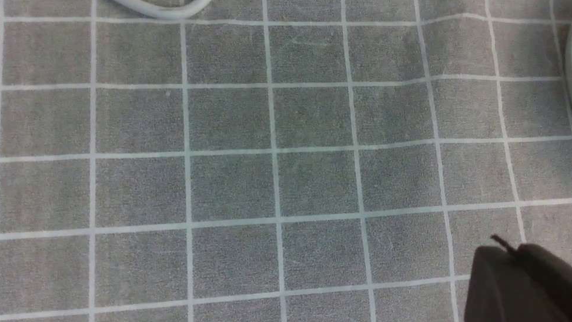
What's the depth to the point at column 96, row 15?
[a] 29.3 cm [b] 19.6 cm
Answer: [a]
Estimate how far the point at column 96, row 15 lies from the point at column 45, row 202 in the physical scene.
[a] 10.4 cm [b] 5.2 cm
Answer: [a]
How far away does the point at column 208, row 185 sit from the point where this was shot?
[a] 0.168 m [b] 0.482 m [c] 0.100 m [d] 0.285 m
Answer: [d]
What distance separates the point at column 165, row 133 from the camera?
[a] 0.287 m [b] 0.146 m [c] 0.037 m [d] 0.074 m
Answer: [a]
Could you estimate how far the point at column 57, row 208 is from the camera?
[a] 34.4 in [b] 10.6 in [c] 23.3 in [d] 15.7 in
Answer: [b]
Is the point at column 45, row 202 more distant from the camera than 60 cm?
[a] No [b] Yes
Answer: [a]
